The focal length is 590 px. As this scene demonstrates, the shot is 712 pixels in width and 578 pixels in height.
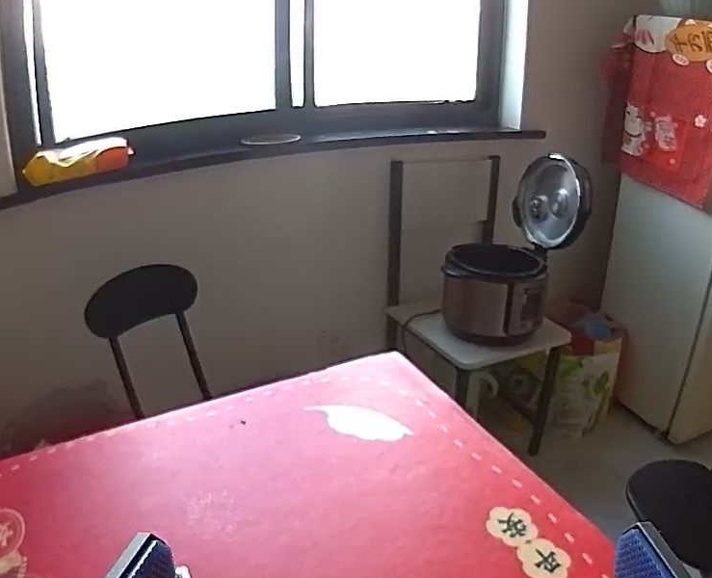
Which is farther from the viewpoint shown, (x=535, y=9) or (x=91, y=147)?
(x=535, y=9)

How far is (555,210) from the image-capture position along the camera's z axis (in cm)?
160.0

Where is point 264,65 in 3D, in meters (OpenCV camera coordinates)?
(-0.243, -0.596, 1.496)

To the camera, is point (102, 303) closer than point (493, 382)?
Yes

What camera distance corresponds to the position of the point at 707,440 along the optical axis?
1814 mm

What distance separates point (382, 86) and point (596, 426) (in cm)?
131.7

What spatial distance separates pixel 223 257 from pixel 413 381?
797mm

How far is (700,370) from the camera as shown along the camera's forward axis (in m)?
1.64

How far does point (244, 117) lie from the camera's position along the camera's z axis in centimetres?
150.3

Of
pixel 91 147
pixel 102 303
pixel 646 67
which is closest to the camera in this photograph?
pixel 102 303

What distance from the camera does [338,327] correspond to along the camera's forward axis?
1.72 meters

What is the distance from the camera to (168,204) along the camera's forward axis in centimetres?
136.1

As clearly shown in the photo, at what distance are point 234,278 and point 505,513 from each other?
106.9 cm

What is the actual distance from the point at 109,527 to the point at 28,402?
36.95 inches

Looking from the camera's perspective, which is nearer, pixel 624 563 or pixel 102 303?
pixel 624 563

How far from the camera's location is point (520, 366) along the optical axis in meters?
1.75

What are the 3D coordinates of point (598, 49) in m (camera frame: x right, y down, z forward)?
(0.784, -0.827, 1.765)

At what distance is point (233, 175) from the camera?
4.645 feet

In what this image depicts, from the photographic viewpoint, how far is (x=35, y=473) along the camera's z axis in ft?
2.10

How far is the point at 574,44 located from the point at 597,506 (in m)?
1.44

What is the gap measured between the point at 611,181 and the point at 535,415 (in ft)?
2.88

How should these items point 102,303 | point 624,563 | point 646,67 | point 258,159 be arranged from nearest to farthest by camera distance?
point 624,563 < point 102,303 < point 258,159 < point 646,67

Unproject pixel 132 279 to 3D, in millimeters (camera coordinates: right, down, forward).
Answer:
(-442, -28, 1127)
